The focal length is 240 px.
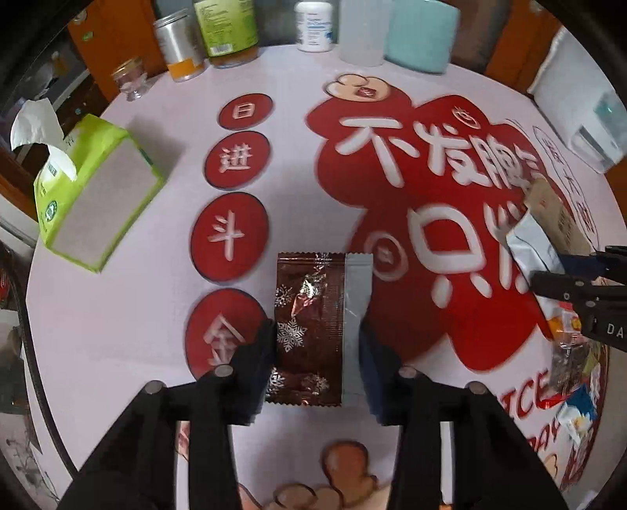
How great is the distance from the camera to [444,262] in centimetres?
14.0

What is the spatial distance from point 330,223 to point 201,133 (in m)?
0.151

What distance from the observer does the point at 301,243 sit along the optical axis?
144 millimetres

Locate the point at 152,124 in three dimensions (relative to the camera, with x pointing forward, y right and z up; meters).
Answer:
(0.193, -0.180, 0.159)

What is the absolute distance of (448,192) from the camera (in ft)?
0.516

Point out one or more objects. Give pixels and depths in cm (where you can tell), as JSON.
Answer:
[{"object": "white pill bottle", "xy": [315, 23]}, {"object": "metal can", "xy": [178, 47]}, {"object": "green tissue box", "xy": [93, 195]}, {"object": "printed tablecloth", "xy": [117, 314], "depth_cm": 12.9}, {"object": "brown foil snack packet", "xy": [313, 314], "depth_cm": 11.6}, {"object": "white appliance", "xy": [579, 114]}]

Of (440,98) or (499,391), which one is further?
(440,98)

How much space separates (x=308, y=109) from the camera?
0.611 feet

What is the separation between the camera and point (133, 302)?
132 mm

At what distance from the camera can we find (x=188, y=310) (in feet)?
0.429

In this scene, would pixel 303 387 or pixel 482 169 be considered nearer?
pixel 303 387

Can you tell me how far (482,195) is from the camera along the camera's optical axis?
15.8 centimetres

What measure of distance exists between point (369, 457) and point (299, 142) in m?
0.220

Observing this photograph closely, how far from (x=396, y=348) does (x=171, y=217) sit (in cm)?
17.2

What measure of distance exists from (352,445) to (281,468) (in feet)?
0.141

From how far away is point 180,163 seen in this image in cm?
16.8

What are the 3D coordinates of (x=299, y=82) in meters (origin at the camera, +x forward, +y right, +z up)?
(0.204, -0.013, 0.196)

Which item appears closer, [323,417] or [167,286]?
[323,417]
